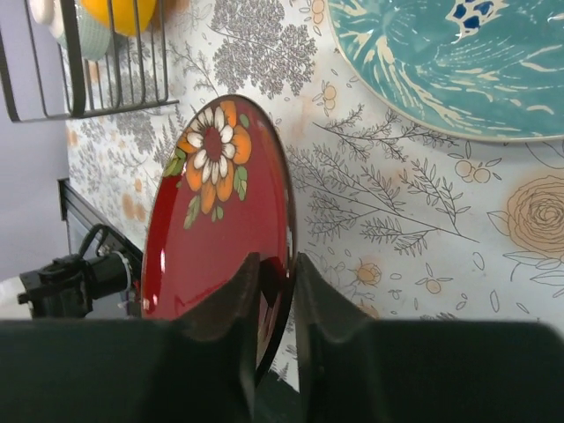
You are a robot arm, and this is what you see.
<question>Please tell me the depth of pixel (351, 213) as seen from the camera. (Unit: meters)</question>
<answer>0.253 meters.</answer>
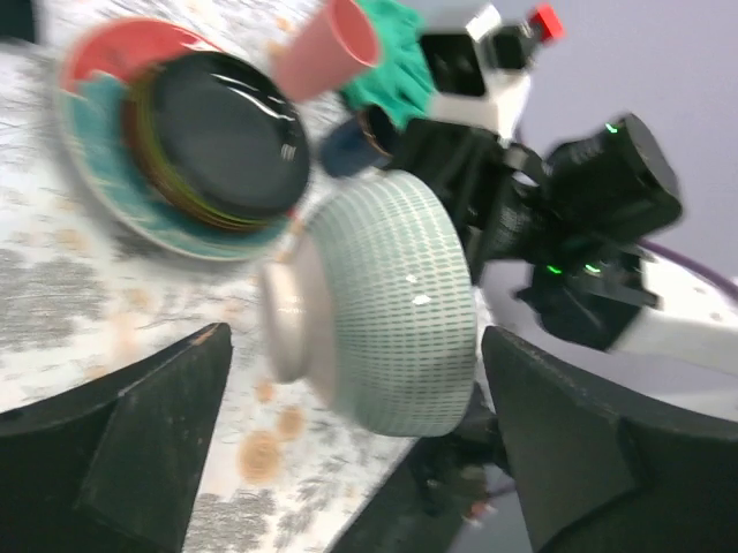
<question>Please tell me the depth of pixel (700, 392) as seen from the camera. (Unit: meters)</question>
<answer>0.650 meters.</answer>
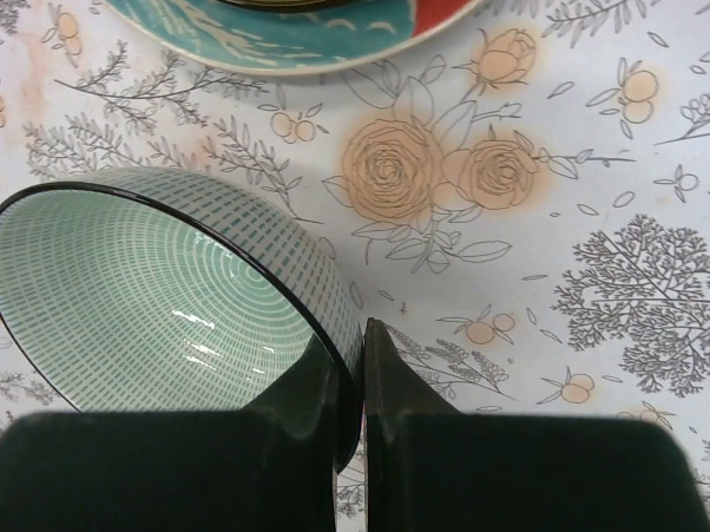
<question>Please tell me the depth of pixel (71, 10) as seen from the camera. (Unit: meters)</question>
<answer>0.195 meters.</answer>
